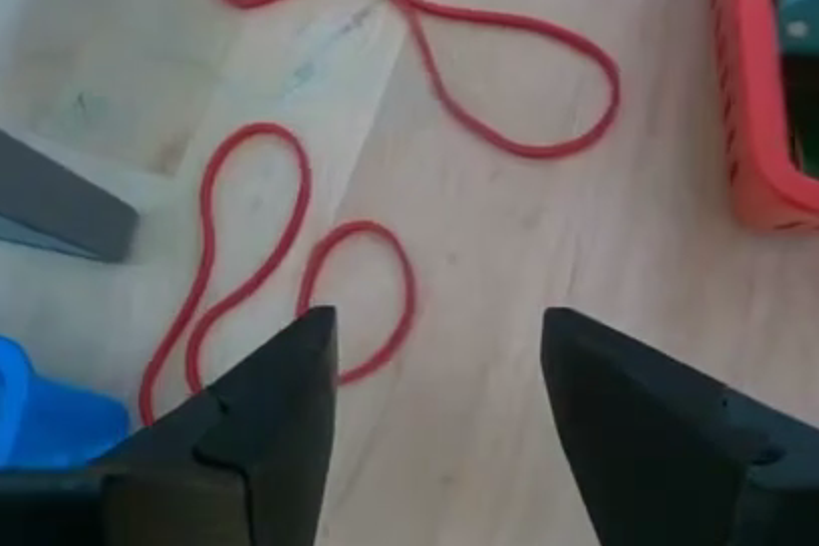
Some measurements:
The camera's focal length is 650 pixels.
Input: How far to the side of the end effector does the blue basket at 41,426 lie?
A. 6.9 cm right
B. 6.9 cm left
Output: B. 6.9 cm left
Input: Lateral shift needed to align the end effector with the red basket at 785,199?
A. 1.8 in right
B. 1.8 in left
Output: A. 1.8 in right
